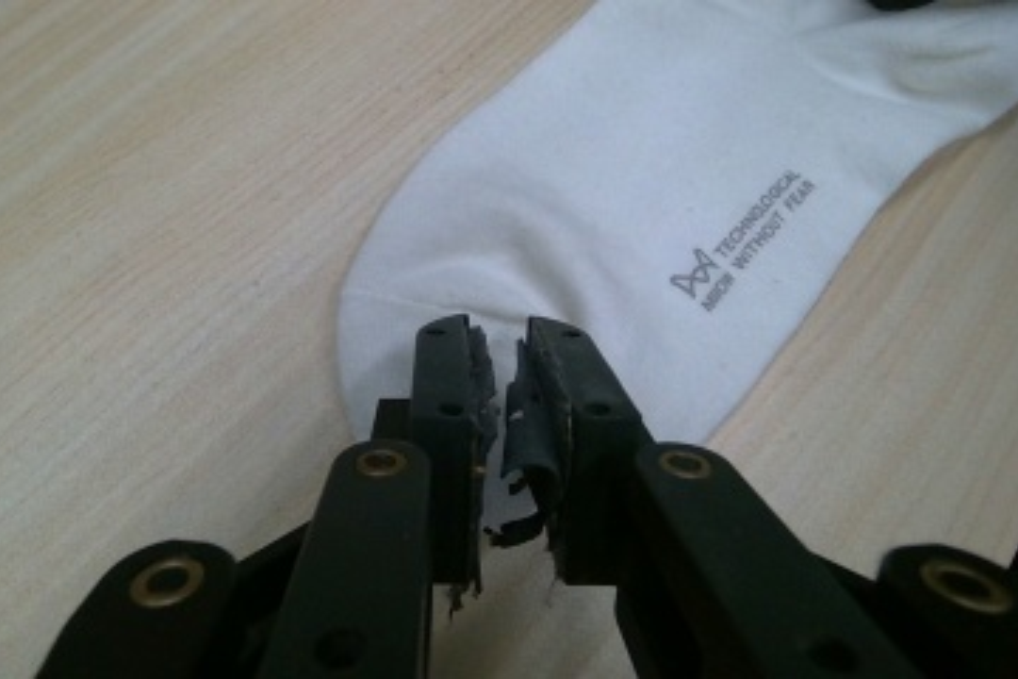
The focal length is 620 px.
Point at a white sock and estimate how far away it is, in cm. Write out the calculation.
Location: (643, 202)
Edges: (530, 65), (802, 317)
Span in the image = √((802 - 530)² + (317 - 65)²) = 371 px
Physical span ≈ 8.1 cm
Distance = focal length · physical span / span in the image = 620 · 8.1 / 371 = 13.5 cm
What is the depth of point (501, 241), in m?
0.123
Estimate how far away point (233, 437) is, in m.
0.109
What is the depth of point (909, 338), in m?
0.127
